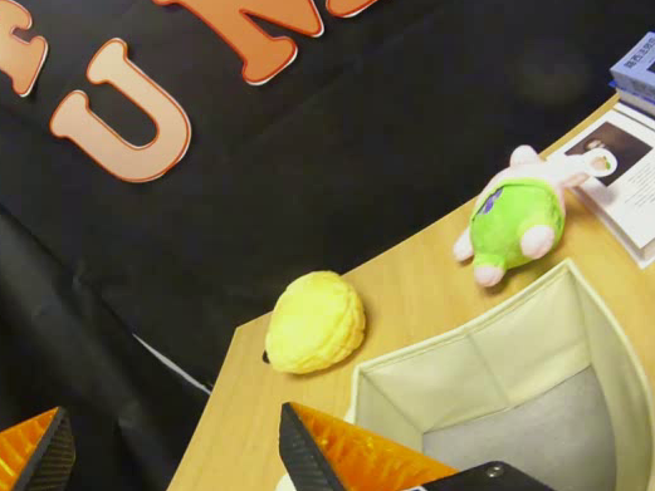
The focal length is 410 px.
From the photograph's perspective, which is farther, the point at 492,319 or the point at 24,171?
the point at 24,171

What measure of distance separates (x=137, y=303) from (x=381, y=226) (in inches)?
25.56

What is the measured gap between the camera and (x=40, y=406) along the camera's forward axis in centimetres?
69.7

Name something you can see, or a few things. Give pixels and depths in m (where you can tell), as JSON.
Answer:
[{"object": "yellow ball", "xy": [316, 322], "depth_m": 0.578}, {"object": "open booklet", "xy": [653, 181]}, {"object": "green plush toy", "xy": [518, 219], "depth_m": 0.431}]

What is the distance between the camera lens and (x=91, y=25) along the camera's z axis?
590 mm

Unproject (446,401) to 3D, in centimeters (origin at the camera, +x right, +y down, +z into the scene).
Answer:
(11.8, 15.3, 33.7)

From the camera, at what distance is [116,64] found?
0.64 meters

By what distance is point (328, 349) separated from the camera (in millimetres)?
562

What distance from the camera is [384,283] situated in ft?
2.28

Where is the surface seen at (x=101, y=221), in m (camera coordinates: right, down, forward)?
(-0.512, -0.064, 0.838)

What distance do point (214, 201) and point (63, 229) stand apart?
16.51 inches

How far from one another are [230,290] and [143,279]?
22.3cm

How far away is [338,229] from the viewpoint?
82.4cm

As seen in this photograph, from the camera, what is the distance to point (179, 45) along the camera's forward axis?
625 mm

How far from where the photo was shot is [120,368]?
0.87m

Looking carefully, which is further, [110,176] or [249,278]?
[249,278]

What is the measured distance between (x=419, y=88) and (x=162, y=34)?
0.47m

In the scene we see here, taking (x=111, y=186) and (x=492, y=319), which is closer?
(x=492, y=319)
